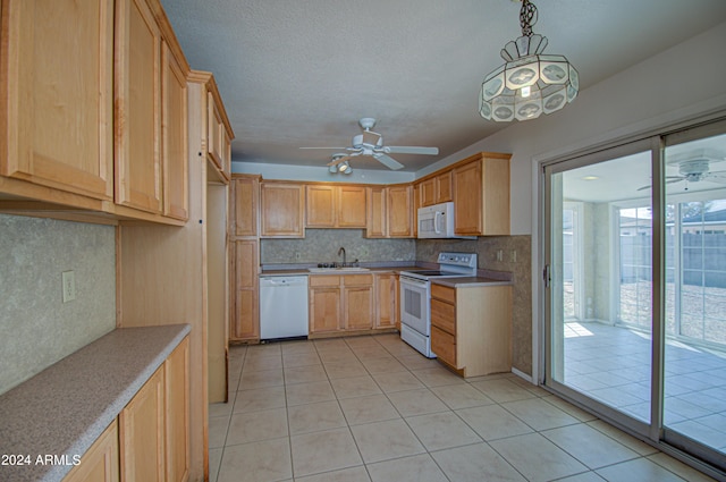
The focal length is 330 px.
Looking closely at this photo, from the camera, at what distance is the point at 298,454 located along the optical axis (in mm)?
2080

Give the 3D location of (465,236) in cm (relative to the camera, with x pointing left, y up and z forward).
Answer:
(-118, 5, 378)

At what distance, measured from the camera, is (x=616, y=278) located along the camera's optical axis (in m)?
2.56

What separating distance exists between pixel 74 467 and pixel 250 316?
3.67 metres

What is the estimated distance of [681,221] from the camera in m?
2.10

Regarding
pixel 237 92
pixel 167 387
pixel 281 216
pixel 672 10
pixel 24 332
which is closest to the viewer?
pixel 24 332

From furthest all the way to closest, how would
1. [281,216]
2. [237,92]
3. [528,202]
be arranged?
1. [281,216]
2. [528,202]
3. [237,92]

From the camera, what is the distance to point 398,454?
2.07 meters

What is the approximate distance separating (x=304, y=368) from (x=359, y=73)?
2.87 metres

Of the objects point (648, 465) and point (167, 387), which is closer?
point (167, 387)

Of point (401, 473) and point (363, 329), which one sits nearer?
point (401, 473)

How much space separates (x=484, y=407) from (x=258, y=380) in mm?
2082

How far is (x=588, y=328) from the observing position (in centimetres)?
285

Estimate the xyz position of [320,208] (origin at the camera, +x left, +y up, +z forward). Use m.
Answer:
(0.63, 0.49, 4.86)

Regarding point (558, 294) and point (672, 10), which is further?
point (558, 294)

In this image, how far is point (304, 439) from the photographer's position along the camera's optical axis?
2.24 m

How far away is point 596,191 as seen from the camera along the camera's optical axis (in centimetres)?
269

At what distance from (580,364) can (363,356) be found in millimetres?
2160

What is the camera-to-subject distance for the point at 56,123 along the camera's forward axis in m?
0.76

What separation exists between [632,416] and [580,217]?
5.02ft

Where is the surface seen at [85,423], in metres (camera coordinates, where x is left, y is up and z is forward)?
(0.71, -0.47, 0.84)

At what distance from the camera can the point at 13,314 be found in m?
1.08

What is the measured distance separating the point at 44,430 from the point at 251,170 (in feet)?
14.5
